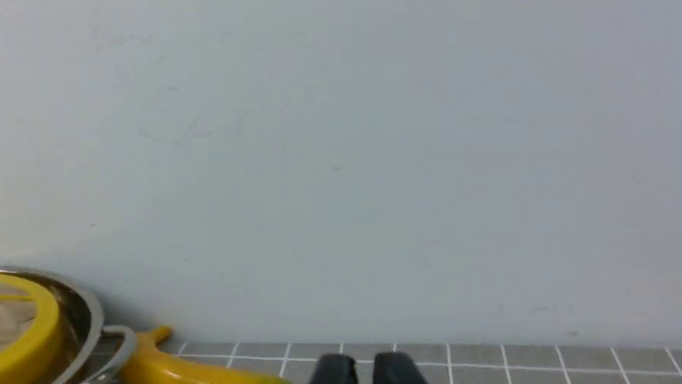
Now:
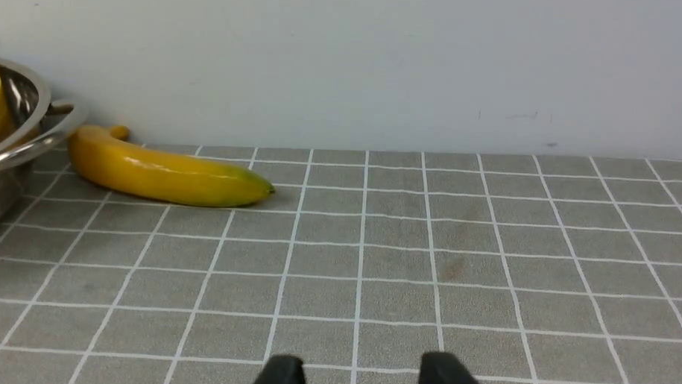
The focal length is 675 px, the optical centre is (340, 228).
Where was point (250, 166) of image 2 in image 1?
[283, 367]
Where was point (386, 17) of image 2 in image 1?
[406, 229]
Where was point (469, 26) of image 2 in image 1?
[483, 234]
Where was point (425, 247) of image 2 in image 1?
out of view
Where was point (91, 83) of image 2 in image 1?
[136, 291]
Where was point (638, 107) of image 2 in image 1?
[652, 301]
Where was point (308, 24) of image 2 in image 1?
[334, 236]
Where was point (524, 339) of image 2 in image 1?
out of view
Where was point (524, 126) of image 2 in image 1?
[543, 319]
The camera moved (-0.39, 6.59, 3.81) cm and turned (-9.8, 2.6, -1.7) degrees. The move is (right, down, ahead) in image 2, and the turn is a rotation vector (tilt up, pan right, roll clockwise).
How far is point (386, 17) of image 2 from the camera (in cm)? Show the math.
In image 1: (406, 229)
Lens distortion: small
Corrected for the turn = (406, 229) rotated by (9.8, -2.6, 1.7) degrees = (378, 114)
Shift in y = 114 - 17 = 97 px
Pixels from centre = 114 - 228 = -114 px
Depth = (focal length × move down - pixels from centre × move ahead) / shift = (675 × 6.59 - (-114) × 3.81) / 97 = (4448.25 - (-434.34)) / 97 = 4882.59 / 97 = 50.3 cm
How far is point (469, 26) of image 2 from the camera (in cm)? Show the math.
In image 1: (483, 234)
Lens distortion: small
Corrected for the turn = (483, 234) rotated by (9.8, -2.6, 1.7) degrees = (454, 122)
Shift in y = 122 - 26 = 96 px
Pixels from centre = 122 - 228 = -106 px
Depth = (focal length × move down - pixels from centre × move ahead) / shift = (675 × 6.59 - (-106) × 3.81) / 96 = (4448.25 - (-403.86)) / 96 = 4852.11 / 96 = 50.5 cm
